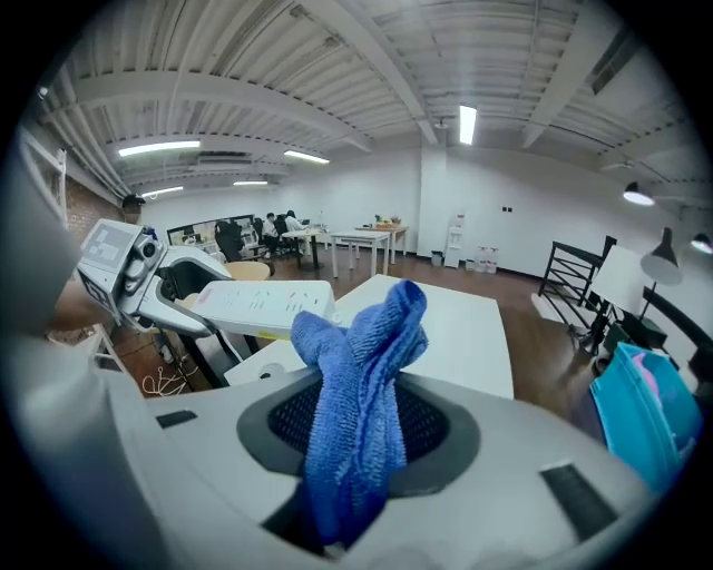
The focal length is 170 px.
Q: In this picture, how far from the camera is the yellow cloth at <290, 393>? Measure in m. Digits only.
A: not in view
Q: Report the depth value at the strip at <269, 306>. Measure in m. Digits only.
A: 0.14
Q: Estimate how far the cloth at <362, 391> lies from pixel <370, 166> in the physical scene. Measure in m. Digits only.
A: 4.54
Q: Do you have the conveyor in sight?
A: no
